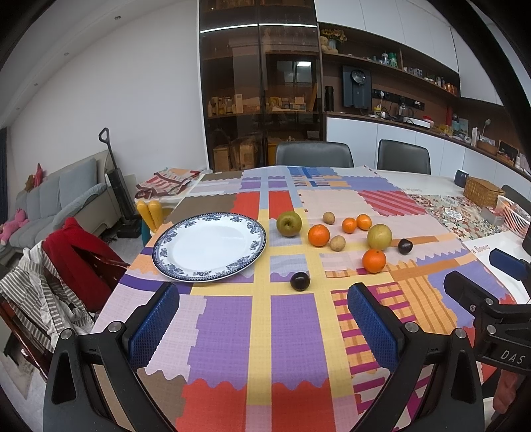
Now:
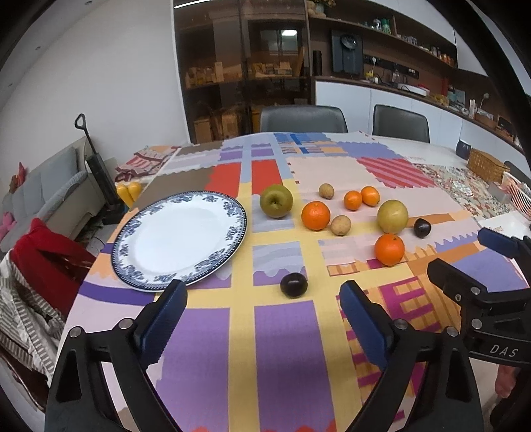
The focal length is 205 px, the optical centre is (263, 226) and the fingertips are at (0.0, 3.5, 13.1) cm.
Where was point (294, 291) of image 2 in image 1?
[299, 285]
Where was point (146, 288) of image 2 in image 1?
[187, 279]
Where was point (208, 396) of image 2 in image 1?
[233, 357]
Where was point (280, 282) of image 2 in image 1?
[290, 280]
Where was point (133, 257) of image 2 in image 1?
[172, 258]
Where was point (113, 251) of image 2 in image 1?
[154, 252]
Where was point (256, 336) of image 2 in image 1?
[271, 315]
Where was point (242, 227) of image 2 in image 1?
[262, 242]
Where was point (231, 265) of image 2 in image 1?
[254, 268]
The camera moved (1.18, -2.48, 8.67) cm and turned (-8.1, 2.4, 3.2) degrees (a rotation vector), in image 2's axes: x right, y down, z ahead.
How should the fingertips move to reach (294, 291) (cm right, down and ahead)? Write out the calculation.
Match in image 1: (299, 285)
Lens distortion: small
Corrected for the turn = (299, 285) rotated by (8.1, -2.4, -3.2) degrees = (292, 253)
Parallax in y = 253 - 291 = -38 px
Pixels from centre = 253 - 226 = 27 px
Depth = (focal length · move down - pixels from centre · move ahead) / parallax = (205 · (-2.48) - 27 · 8.67) / (-38) = (-508.4 - 234.09) / (-38) = -742.49 / (-38) = 19.5 cm
Right of the camera ≈ 3.1 cm
Down from the camera ≈ 6.5 cm
From the fingertips = (right, down, depth) - fingertips = (3.1, 6.5, 19.5) - (0.0, 3.5, 13.1) = (3.1, 3.0, 6.4) cm
If I closed now, would that point be between the fingertips? no
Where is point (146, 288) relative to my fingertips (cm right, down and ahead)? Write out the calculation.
Match in image 1: (187, 279)
Lens distortion: too large to triangulate
Depth by eye ≈ 19.7 cm
Right of the camera ≈ -13.2 cm
Down from the camera ≈ 7.1 cm
From the fingertips = (right, down, depth) - fingertips = (-13.2, 7.1, 19.7) - (0.0, 3.5, 13.1) = (-13.2, 3.6, 6.6) cm
If I closed now, would that point be between the fingertips? no
